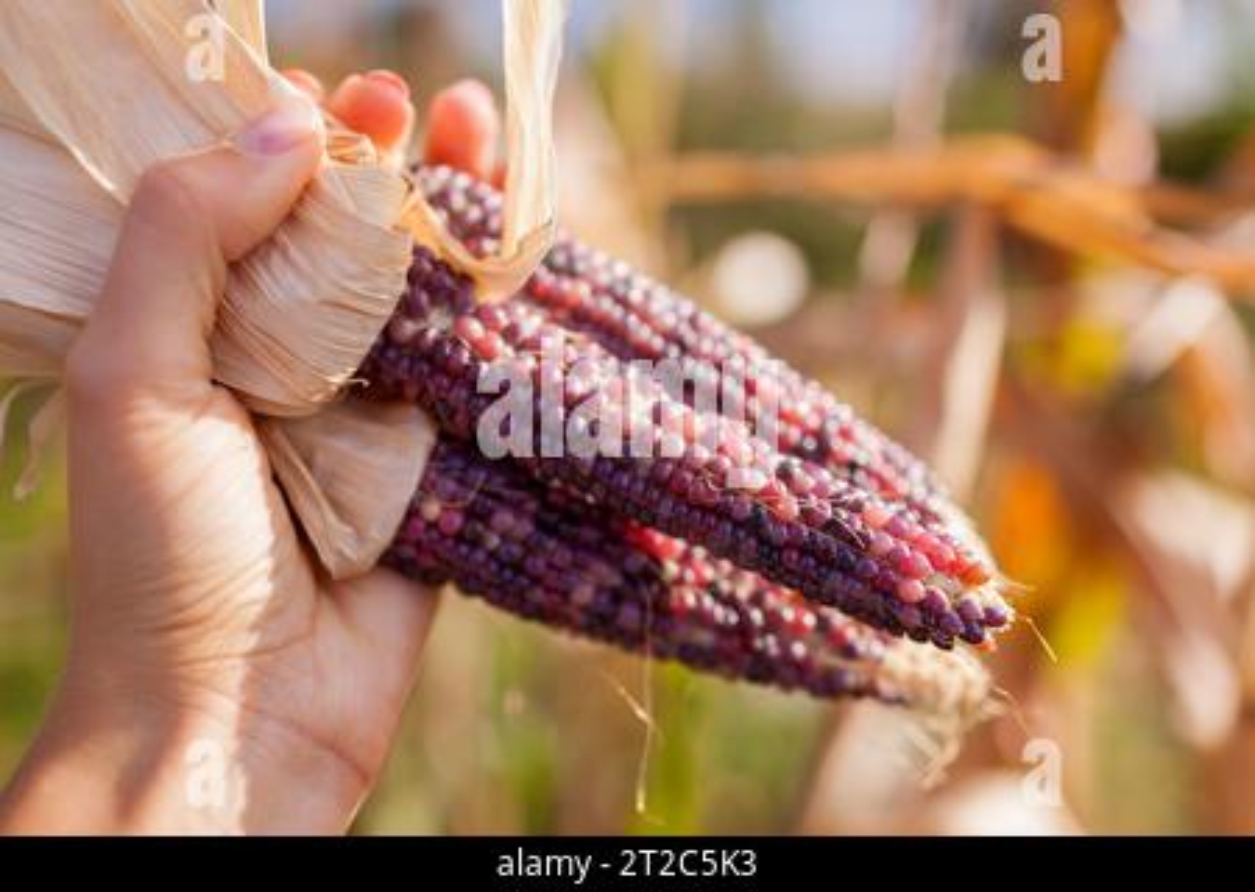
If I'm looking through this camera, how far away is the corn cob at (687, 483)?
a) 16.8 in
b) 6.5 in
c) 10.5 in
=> a) 16.8 in
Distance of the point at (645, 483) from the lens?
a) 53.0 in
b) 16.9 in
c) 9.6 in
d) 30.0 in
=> b) 16.9 in
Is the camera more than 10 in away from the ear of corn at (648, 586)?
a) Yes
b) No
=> a) Yes
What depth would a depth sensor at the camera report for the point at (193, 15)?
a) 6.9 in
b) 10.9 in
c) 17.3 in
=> c) 17.3 in
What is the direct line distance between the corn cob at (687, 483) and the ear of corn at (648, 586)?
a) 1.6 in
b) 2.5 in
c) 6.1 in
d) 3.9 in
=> a) 1.6 in
